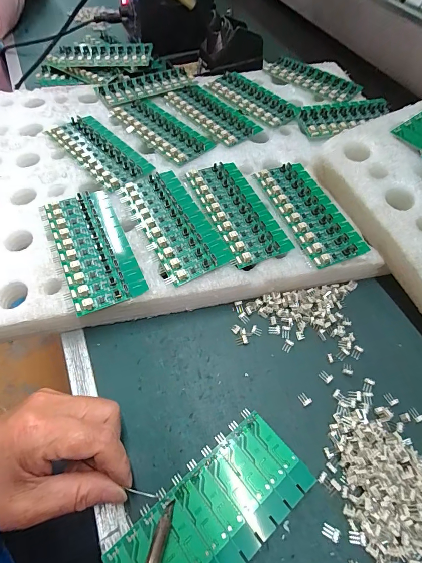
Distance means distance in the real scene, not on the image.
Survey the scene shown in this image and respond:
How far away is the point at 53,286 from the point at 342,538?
0.29 meters

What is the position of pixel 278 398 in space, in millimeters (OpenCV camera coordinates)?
(57, 99, 270)

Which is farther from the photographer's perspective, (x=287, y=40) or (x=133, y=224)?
(x=287, y=40)

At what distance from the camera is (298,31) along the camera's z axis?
0.75m

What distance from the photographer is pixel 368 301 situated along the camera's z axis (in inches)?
12.70

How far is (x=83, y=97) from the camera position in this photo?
0.45m

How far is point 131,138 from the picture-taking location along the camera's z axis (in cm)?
39.9

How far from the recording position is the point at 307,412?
26.4 cm

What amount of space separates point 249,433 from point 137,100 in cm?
42.9

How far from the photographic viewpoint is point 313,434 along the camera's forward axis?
10.01 inches

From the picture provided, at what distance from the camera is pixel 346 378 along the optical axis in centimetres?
27.8

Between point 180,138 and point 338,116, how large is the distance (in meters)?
0.21

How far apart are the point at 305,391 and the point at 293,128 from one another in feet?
1.08

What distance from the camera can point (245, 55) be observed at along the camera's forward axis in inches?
20.70

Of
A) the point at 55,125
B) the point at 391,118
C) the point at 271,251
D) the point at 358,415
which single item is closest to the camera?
the point at 358,415

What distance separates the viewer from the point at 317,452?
24.7cm

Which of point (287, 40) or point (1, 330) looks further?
point (287, 40)

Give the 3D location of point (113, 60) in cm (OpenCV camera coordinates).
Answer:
(-15.2, -34.4, 49.7)

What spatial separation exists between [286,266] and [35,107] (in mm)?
395

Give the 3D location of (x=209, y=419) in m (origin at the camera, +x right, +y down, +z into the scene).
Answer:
(-0.001, 0.112, 0.260)

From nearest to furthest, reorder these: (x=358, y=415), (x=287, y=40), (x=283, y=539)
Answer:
(x=283, y=539)
(x=358, y=415)
(x=287, y=40)

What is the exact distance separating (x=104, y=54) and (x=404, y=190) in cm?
48.7

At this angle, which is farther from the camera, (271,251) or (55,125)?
(55,125)
